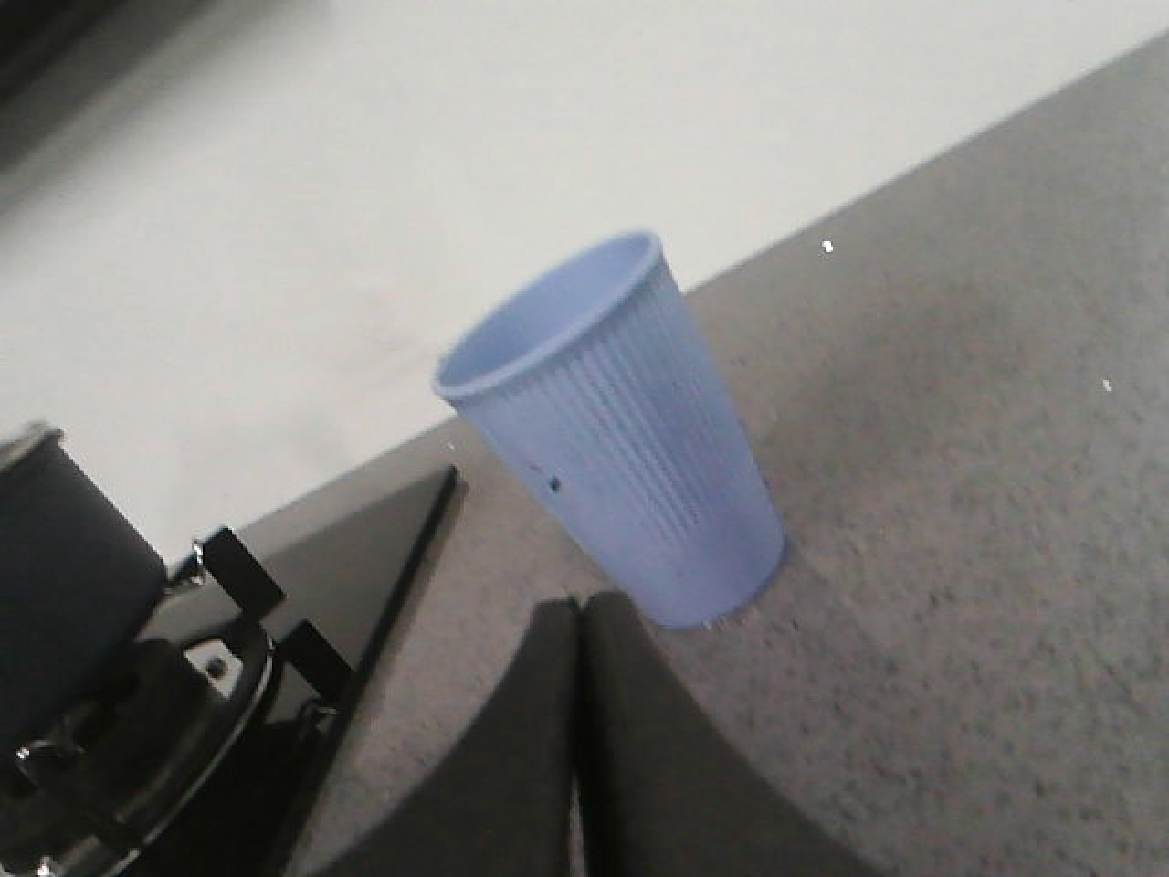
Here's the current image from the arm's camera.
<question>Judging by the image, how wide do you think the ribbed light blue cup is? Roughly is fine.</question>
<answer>3in</answer>
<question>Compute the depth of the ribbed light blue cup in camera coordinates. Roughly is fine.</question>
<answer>10in</answer>
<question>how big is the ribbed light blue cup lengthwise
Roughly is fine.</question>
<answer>5in</answer>
